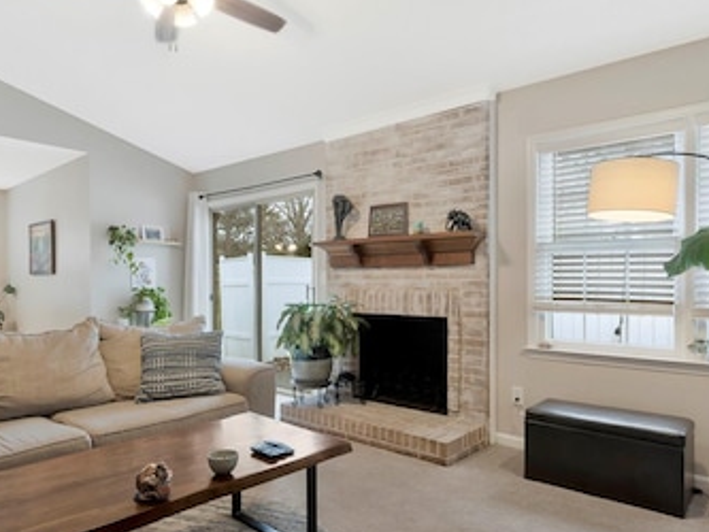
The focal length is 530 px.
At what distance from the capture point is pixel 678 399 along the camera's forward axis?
301 cm

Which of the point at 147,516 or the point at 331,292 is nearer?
the point at 147,516

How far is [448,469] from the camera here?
3.21 meters

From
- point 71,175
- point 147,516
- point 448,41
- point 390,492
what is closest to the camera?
point 147,516

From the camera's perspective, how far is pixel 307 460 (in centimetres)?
203

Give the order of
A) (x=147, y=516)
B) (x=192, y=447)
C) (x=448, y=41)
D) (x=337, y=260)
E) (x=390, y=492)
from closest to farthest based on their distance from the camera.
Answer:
(x=147, y=516), (x=192, y=447), (x=390, y=492), (x=448, y=41), (x=337, y=260)

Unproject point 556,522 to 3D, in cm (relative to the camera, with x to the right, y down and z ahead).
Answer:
(97, 124, 251)

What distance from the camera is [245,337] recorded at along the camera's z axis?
5.82 meters

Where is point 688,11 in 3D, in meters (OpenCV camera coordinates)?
(1.71, -1.29, 2.84)

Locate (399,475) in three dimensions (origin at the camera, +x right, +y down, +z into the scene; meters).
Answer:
(0.26, 1.26, 3.09)

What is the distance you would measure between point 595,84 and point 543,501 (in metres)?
2.50

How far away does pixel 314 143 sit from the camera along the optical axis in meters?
5.02

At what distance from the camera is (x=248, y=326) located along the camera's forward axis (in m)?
5.79

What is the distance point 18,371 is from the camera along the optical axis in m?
2.71

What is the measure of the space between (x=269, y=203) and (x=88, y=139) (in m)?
1.94

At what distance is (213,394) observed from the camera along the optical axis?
10.3 ft

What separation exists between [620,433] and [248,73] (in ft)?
11.5

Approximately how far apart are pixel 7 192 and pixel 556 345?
6.93 metres

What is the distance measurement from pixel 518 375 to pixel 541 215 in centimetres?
110

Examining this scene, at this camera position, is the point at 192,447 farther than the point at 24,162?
No

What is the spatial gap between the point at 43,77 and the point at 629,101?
4.65 metres

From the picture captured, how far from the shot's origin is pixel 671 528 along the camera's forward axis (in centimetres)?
244

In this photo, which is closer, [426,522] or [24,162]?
[426,522]
